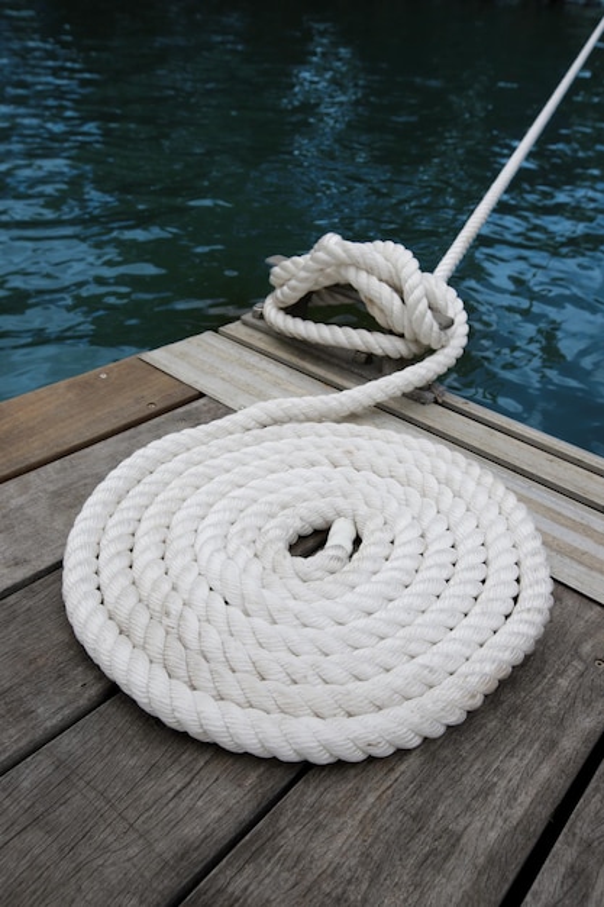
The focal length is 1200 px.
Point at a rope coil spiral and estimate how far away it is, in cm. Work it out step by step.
Location: (338, 603)
Endpoints: (168, 725), (464, 312)
Apparent size = √((464 − 168)² + (725 − 312)²) = 508 px
Physical size ≈ 52.8 cm
Depth = focal length × physical size ÷ apparent size = 1200 × 52.8 ÷ 508 = 124.7 cm
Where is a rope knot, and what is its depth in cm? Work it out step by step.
Location: (377, 287)
Endpoints: (271, 278), (465, 320)
Apparent size = √((465 − 271)² + (320 − 278)²) = 198 px
Physical size ≈ 26.6 cm
Depth = focal length × physical size ÷ apparent size = 1200 × 26.6 ÷ 198 = 161.2 cm
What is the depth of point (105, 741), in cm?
113.8
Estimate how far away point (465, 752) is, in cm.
114.5
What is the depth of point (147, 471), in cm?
137.4
